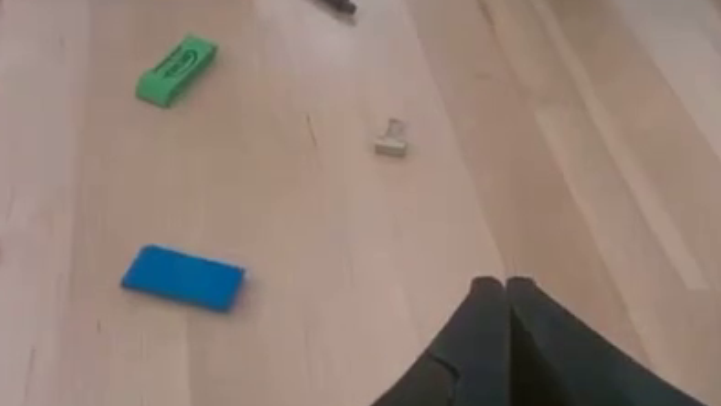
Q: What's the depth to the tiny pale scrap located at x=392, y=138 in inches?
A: 12.4
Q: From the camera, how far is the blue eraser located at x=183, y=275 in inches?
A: 10.4
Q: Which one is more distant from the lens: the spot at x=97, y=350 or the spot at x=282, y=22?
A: spot at x=282, y=22
